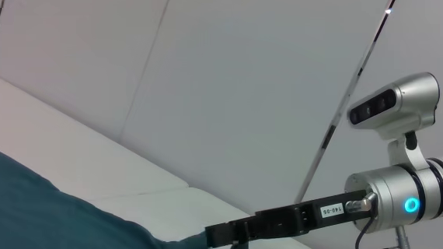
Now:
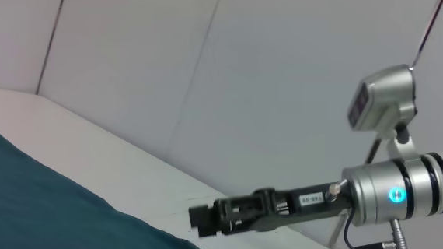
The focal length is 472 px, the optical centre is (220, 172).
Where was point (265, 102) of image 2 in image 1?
[222, 88]
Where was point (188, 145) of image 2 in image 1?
[143, 130]
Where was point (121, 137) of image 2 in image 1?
[73, 119]
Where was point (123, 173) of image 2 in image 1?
[72, 155]
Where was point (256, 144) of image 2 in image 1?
[211, 130]
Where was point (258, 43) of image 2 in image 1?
[216, 27]
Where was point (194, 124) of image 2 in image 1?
[149, 108]
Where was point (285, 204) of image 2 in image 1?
moved
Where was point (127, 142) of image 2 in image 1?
[79, 125]
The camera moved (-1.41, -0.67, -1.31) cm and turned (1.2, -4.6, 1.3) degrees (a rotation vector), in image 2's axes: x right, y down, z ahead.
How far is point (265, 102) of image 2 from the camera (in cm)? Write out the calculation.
Same point in image 1: (222, 88)
Lens distortion: small
Without the rotation = (222, 88) rotated by (-1.2, 4.6, -1.3) degrees = (258, 97)
Disparity in x = 258 - 265 = -7 px, too small to triangulate
Depth ~ 88.6 cm
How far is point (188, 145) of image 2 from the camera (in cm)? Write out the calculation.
Same point in image 1: (143, 130)
Lens distortion: small
Without the rotation = (143, 130) rotated by (-1.2, 4.6, -1.3) degrees = (181, 142)
Disparity in x = 181 - 188 = -7 px, too small to triangulate
Depth ~ 96.2 cm
